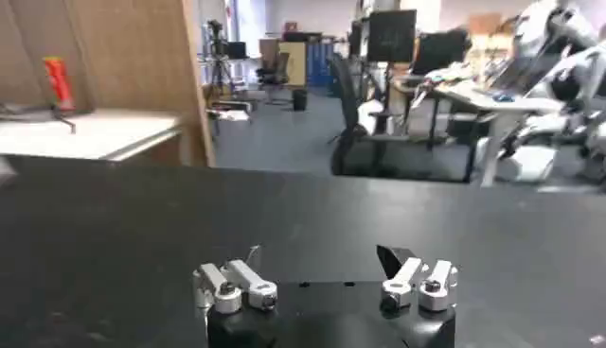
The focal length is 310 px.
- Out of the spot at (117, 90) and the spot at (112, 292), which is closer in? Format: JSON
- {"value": "spot at (112, 292)"}
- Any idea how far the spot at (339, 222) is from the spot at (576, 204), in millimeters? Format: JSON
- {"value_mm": 454}
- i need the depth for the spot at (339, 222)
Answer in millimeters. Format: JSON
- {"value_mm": 488}
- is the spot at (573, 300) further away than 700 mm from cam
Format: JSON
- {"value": false}
